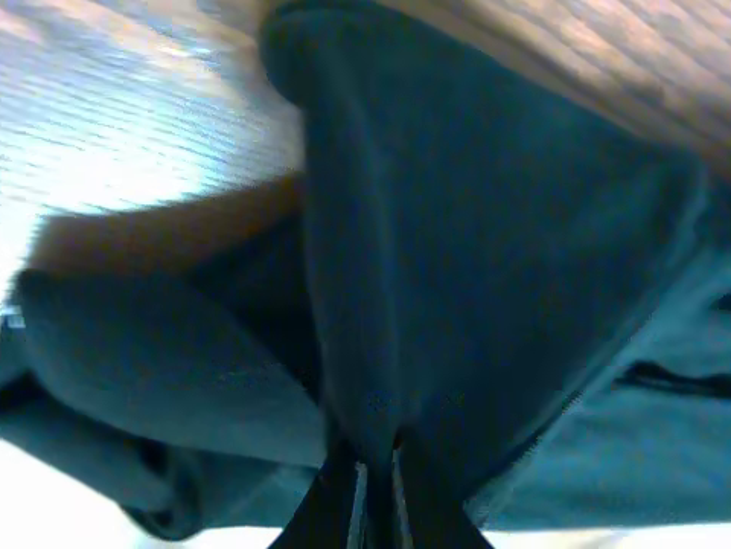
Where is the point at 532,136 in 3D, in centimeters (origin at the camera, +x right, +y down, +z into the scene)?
(6.3, -5.2, 18.5)

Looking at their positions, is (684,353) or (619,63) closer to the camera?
(619,63)

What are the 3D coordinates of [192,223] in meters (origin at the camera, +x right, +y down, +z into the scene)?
(-0.063, -0.018, 0.180)

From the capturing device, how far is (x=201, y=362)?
0.18 meters

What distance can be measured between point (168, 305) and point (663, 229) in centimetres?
19.9

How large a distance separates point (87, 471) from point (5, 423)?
0.117 ft

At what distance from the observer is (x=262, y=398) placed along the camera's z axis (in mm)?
183

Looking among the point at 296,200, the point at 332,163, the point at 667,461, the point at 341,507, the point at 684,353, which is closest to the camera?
the point at 341,507

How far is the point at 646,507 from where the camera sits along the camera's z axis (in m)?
0.30

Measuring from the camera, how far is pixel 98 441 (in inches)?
7.62

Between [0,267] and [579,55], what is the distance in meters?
0.22

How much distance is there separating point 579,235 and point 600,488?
17.5 cm

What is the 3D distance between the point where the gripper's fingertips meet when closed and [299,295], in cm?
10.2

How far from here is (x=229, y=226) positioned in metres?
0.18

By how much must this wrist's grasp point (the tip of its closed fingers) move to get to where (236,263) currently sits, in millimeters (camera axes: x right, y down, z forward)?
(-48, -38, 92)

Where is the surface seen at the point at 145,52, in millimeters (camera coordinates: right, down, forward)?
(-68, -69, 154)

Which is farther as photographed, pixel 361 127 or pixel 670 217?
pixel 670 217

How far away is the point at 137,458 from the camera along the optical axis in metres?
0.20

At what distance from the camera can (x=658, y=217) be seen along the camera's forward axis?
202mm

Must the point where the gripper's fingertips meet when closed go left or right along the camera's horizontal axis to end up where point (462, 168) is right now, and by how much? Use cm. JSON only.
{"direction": "right", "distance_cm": 3.6}

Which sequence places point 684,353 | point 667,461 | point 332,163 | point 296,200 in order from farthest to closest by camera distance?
1. point 667,461
2. point 684,353
3. point 296,200
4. point 332,163

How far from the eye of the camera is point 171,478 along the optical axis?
20.2 cm

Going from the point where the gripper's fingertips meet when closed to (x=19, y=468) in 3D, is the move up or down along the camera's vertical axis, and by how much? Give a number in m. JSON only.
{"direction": "down", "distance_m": 0.047}

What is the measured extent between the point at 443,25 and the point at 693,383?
0.23 metres

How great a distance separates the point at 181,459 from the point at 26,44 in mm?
156

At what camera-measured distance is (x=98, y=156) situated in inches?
6.41

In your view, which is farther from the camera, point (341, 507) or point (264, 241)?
point (264, 241)
